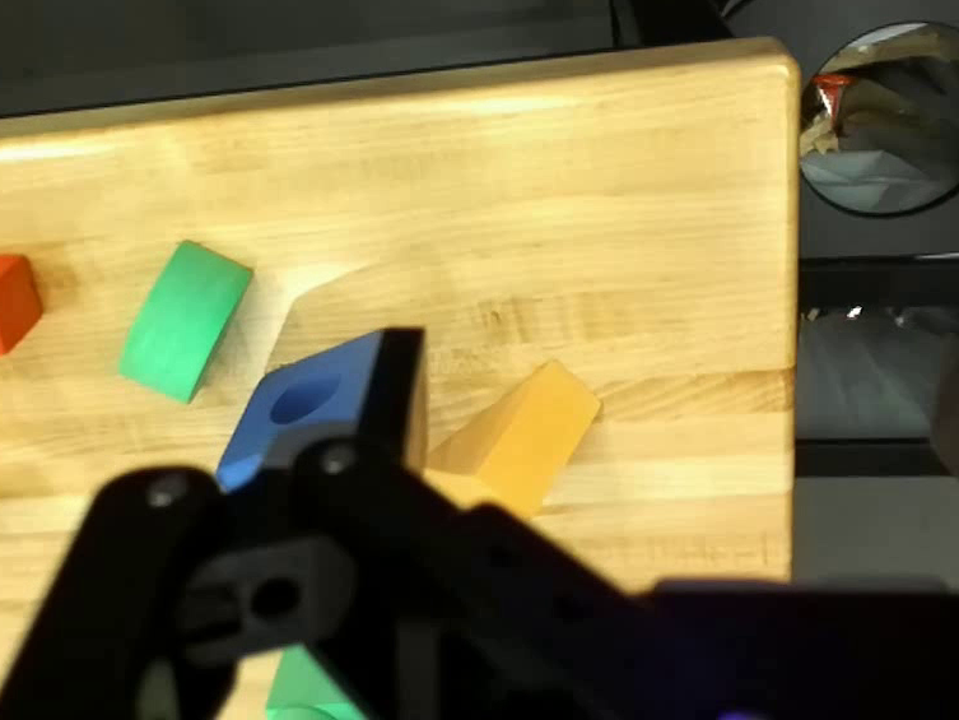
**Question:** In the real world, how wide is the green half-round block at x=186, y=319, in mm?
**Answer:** 38 millimeters

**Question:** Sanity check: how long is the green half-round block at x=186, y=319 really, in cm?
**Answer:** 7.1 centimeters

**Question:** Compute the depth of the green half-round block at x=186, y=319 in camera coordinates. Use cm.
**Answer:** 43.0 centimeters

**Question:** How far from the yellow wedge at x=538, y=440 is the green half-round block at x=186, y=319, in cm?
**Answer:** 17.5 centimeters

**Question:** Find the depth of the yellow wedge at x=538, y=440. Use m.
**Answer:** 0.456 meters

